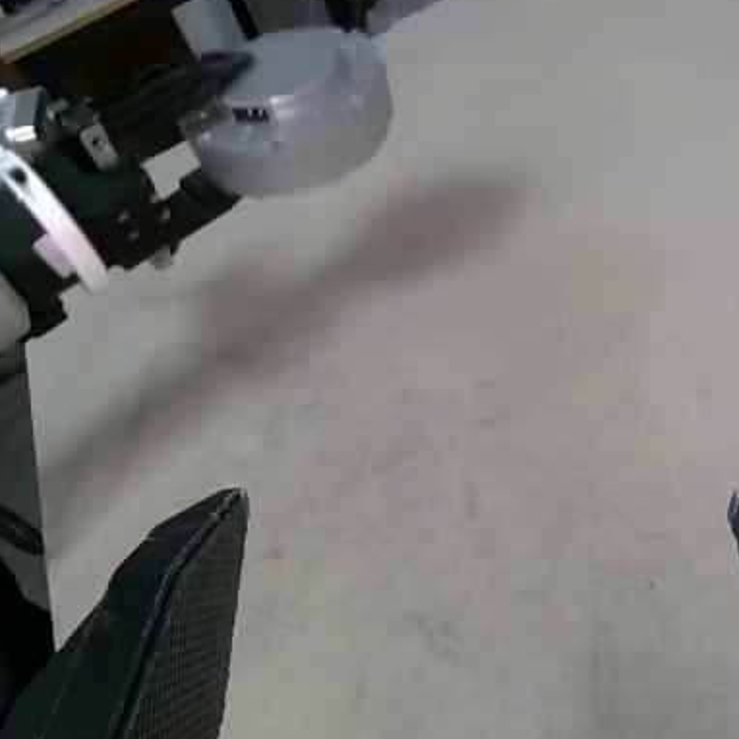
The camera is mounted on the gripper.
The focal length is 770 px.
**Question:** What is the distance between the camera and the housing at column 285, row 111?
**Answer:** About 10.7 inches

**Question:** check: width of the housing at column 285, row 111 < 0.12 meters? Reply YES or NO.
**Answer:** YES

